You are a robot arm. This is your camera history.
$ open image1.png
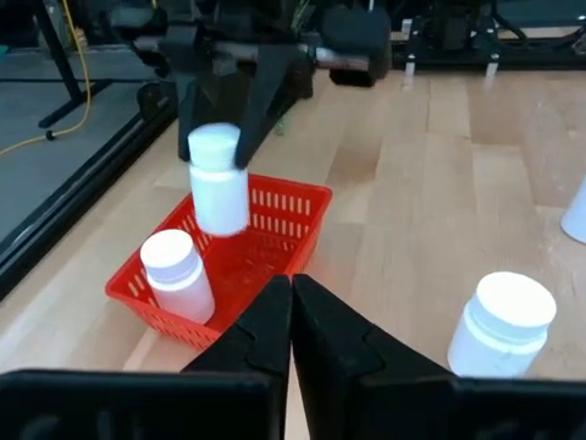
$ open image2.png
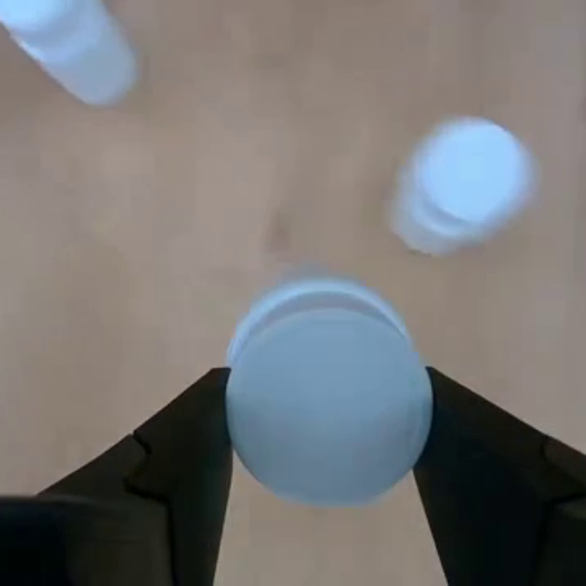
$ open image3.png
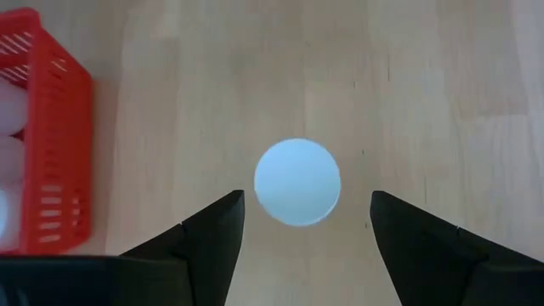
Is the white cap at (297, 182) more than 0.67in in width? yes
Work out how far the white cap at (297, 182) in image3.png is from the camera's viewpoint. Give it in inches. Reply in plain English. 4.4in, roughly.
